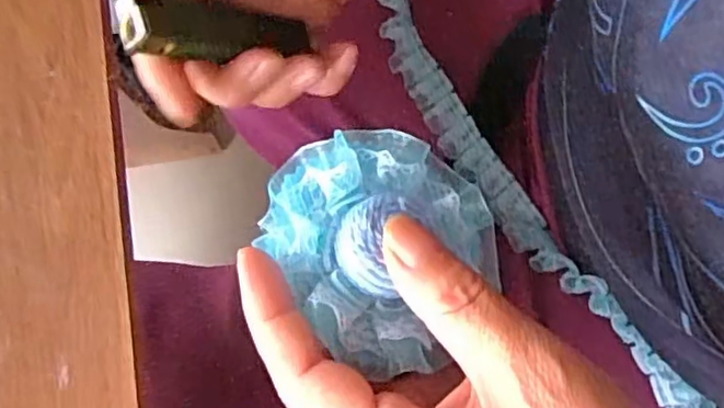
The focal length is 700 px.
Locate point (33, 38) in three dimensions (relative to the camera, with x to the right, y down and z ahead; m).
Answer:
(-0.125, -0.063, 0.259)

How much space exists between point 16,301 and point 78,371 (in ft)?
0.11

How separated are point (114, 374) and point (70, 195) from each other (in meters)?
0.07

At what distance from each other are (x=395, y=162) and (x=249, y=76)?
63mm

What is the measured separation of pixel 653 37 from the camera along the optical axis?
9.24 inches

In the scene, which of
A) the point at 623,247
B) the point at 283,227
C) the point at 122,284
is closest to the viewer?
the point at 283,227

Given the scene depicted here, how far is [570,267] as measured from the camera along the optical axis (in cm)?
40.5

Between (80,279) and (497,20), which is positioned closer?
(80,279)

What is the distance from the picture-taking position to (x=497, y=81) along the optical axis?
45.4 cm

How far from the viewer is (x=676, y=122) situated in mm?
232

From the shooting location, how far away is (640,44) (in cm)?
24.0

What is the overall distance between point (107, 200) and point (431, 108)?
26.1 cm

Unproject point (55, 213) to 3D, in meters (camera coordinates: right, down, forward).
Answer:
(-0.111, 0.003, 0.249)

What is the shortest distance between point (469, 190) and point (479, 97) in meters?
0.23

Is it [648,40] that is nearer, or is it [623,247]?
[648,40]

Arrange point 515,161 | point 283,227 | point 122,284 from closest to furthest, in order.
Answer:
point 283,227 < point 122,284 < point 515,161

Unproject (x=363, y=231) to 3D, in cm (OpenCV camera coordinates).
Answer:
(0.0, 0.8, 21.2)

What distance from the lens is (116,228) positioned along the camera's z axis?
0.25 meters

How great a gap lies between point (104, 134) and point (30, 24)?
0.05 meters

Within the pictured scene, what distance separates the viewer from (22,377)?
0.24 m

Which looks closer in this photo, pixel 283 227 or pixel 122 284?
pixel 283 227

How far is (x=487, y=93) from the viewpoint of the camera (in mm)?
456

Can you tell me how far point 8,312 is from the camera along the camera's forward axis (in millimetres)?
242
